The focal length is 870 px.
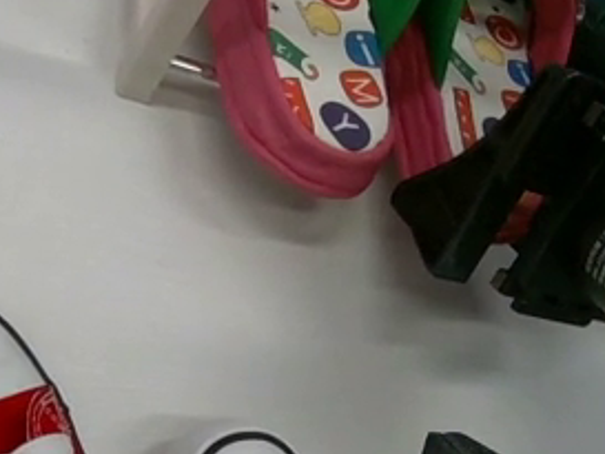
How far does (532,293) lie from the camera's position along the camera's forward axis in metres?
0.38

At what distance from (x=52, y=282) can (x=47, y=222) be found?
0.097 ft

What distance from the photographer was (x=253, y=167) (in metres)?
0.46

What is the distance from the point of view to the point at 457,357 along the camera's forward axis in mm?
475

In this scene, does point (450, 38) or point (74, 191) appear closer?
point (74, 191)

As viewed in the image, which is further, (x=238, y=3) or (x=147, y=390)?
(x=238, y=3)

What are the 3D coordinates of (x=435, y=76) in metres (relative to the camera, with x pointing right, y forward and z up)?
(0.066, 0.461, 0.074)

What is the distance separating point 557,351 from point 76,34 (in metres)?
0.32

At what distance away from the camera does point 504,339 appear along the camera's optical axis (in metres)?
0.50

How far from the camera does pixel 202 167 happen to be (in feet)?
1.46

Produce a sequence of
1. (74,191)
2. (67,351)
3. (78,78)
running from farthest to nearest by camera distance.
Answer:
(78,78) → (74,191) → (67,351)

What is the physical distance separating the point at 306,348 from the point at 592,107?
0.17 m

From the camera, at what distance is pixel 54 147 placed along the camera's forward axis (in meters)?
0.41

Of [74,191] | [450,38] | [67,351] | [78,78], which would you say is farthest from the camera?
[450,38]

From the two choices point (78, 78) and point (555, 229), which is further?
point (78, 78)

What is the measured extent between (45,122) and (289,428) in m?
0.18

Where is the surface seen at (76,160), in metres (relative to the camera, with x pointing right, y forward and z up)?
(-0.106, 0.408, 0.031)

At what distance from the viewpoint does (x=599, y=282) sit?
0.36 meters

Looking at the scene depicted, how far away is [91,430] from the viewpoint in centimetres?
34.7

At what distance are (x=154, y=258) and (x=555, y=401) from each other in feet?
0.81

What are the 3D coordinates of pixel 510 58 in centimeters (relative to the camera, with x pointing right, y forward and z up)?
(11.5, 51.5, 9.2)

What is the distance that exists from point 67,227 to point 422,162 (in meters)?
0.18

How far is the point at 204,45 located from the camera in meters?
0.45
